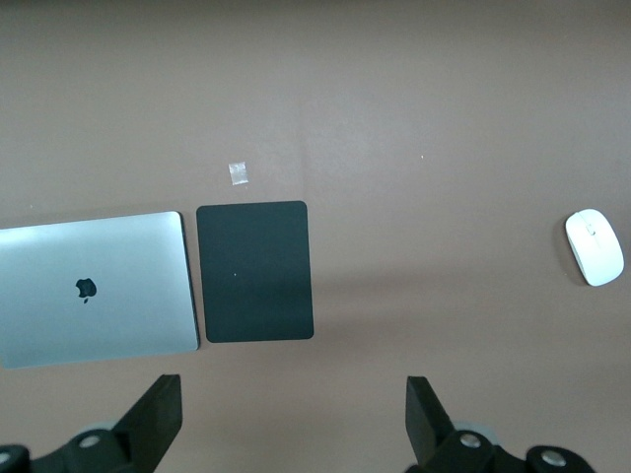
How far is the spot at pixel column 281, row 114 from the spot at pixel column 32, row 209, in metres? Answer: 0.395 m
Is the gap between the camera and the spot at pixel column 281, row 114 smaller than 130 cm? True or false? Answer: true
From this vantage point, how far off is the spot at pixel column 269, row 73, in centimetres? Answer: 53.7 cm
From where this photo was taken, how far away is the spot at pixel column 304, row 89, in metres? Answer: 0.539 m
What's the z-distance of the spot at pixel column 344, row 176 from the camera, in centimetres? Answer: 55.1 cm
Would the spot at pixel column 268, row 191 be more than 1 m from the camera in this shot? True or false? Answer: false
